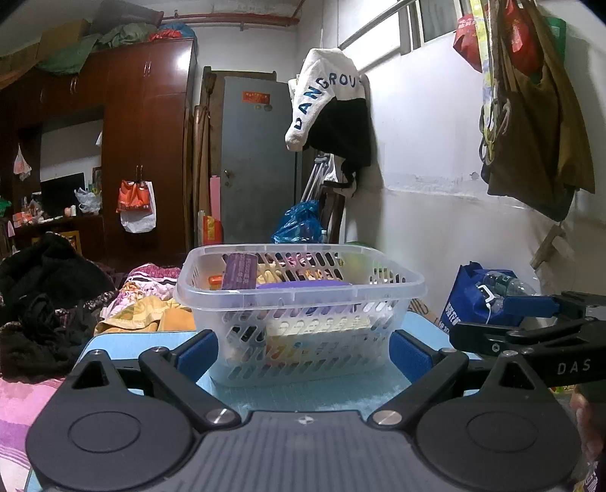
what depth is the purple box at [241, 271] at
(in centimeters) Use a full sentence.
The camera sees the purple box at [241, 271] at a depth of 27.5 cm.
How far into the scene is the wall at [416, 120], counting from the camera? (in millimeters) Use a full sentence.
The distance from the camera to the wall at [416, 120] is 990 mm.
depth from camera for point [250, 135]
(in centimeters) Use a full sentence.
Point [250, 135] sits 240.3 cm from the camera.
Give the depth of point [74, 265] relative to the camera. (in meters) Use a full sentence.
From the lens, point [74, 265] is about 0.982 m away.
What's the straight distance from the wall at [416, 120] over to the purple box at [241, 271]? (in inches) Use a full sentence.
The purple box at [241, 271] lies at a distance from the wall at [416, 120] of about 42.7 in.
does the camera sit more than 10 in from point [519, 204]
Yes.
